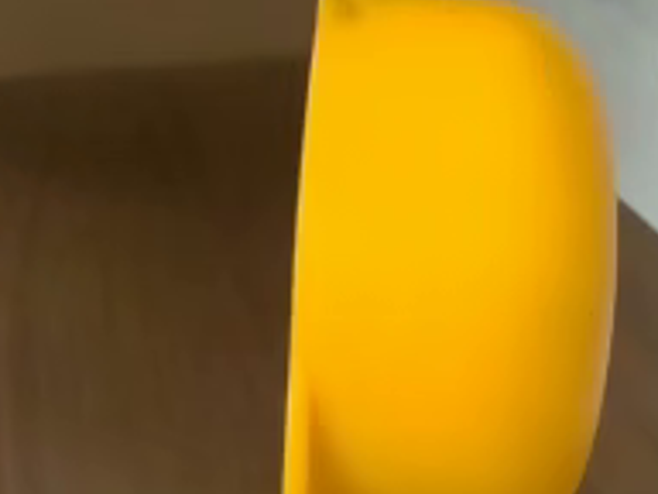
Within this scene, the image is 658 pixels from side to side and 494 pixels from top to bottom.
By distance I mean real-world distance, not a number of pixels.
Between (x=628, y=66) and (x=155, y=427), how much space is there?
38.9 cm

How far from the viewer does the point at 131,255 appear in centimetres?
66.1

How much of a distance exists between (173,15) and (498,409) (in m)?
0.889

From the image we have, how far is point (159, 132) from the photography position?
0.832m

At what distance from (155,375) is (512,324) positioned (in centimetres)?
47.0

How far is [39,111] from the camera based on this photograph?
863mm

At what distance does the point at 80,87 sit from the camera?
912 millimetres

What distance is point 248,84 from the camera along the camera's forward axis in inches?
36.48

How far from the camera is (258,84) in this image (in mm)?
927

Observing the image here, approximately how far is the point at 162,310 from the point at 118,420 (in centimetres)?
9.8

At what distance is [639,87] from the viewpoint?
2.314 ft

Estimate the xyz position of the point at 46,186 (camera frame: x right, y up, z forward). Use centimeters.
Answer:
(-18.9, 4.0, 74.2)

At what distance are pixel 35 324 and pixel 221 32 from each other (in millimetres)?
443

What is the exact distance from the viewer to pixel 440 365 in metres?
0.095

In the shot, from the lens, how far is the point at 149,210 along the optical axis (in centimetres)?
71.3

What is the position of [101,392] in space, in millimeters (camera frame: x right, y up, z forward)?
(-110, -71, 536)

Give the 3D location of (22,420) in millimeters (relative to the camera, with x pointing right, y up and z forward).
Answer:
(-143, -81, 515)
